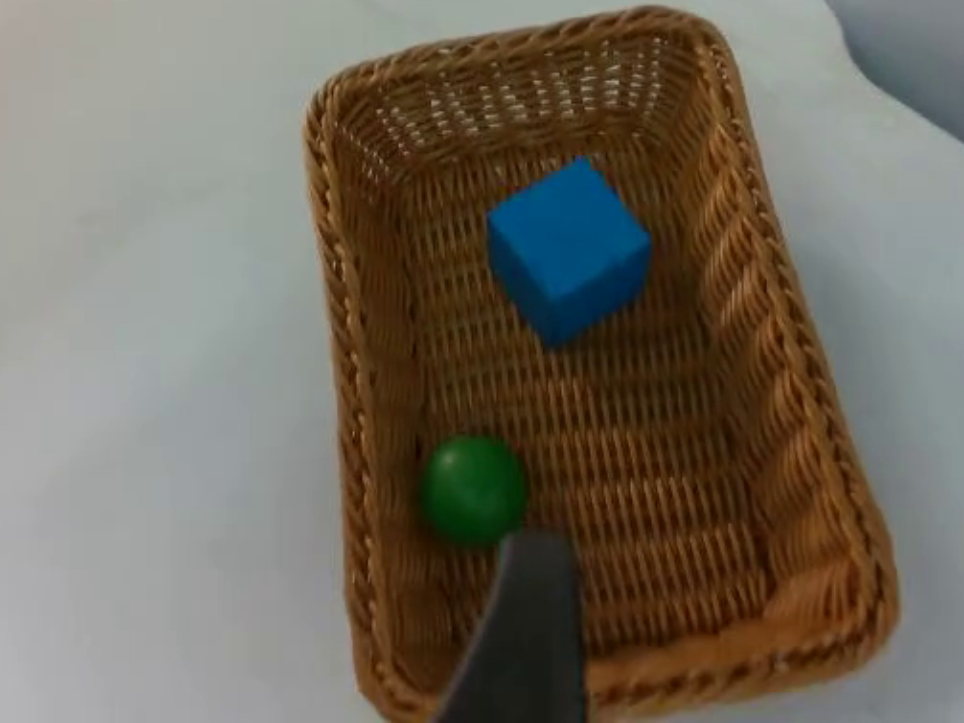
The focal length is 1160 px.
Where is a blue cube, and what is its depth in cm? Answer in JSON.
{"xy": [568, 248], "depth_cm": 47.4}
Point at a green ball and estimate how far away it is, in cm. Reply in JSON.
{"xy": [470, 488], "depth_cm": 44.6}
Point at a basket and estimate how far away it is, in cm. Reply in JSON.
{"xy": [336, 284], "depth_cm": 47.8}
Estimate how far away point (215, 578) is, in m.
0.48
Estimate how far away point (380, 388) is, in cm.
46.9
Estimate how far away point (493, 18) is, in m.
0.62
